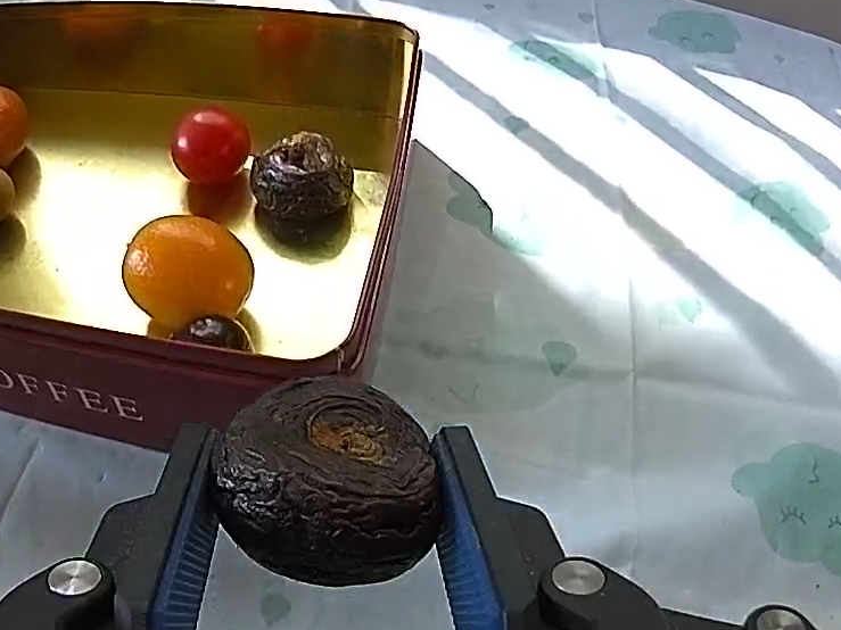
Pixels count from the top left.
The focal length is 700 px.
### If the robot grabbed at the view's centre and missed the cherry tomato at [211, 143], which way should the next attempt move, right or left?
Left

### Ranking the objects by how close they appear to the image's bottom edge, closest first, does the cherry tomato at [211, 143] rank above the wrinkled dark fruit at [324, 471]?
No

